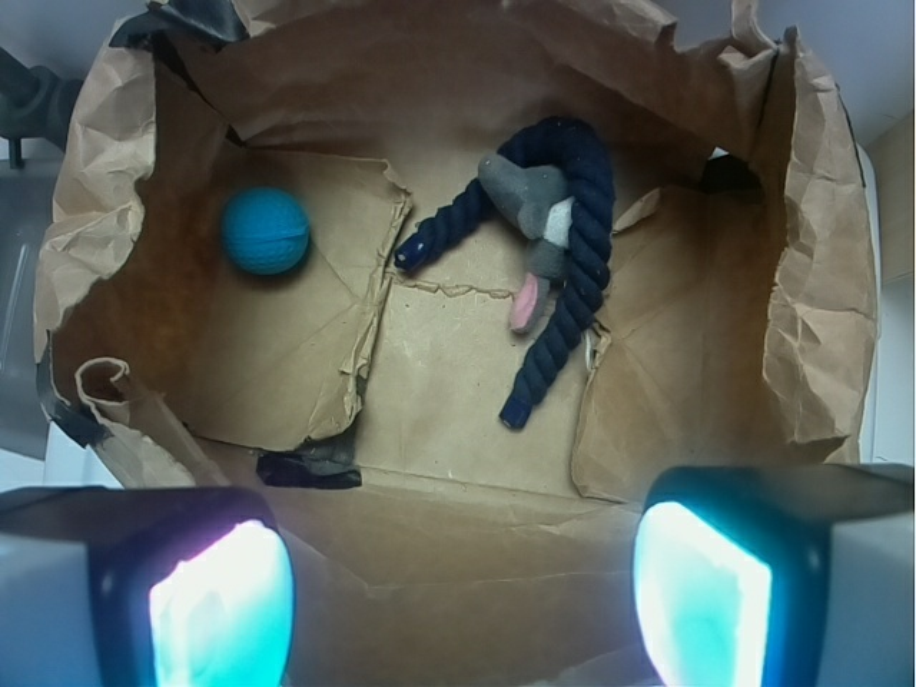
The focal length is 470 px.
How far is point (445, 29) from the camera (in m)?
0.184
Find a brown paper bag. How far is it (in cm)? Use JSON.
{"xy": [473, 428], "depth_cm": 22.6}
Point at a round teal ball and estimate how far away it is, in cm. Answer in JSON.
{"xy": [265, 229], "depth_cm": 20.7}
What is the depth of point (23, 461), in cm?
26.4
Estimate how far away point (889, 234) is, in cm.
20.3
